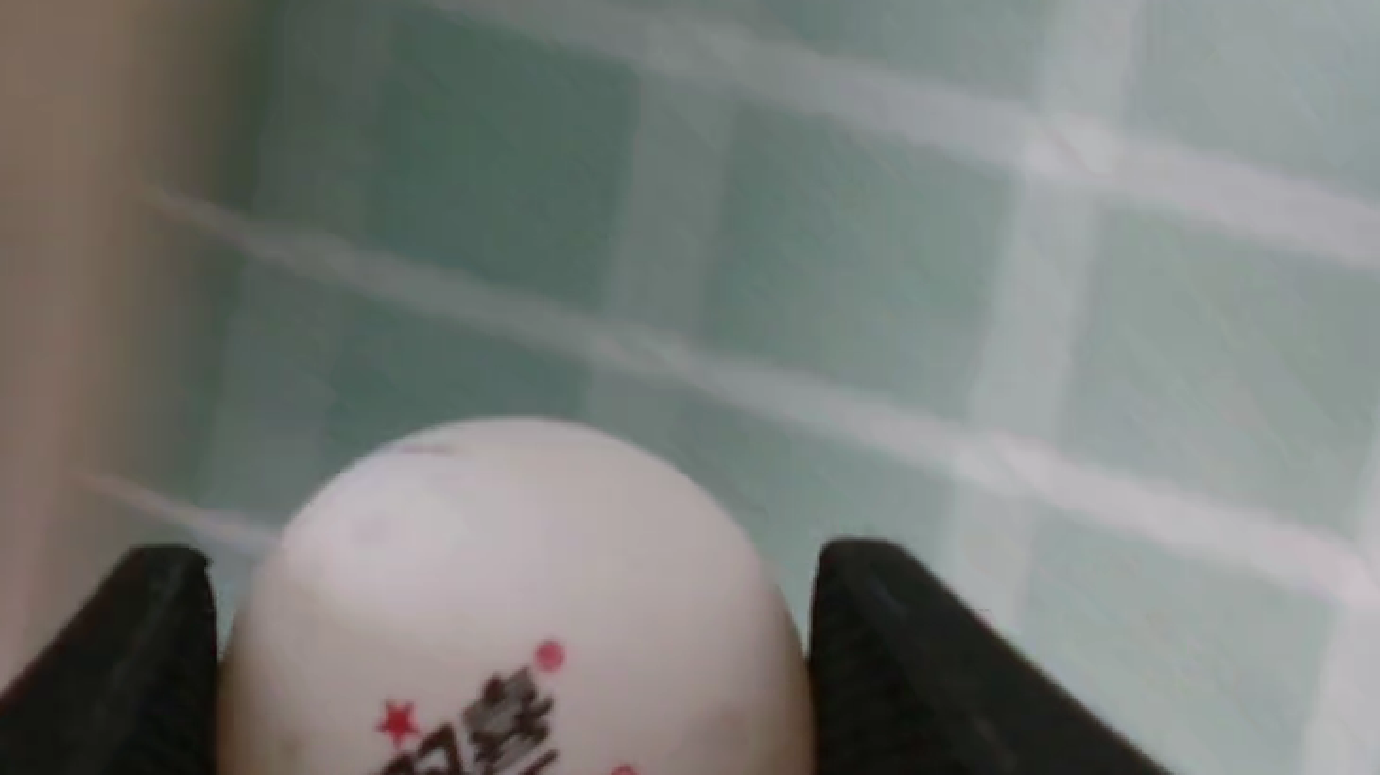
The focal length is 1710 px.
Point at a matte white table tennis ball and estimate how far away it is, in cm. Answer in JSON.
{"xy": [513, 660], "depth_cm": 10.1}
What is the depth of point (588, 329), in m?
0.206
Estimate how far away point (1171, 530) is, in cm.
20.2
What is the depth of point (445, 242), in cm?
20.7
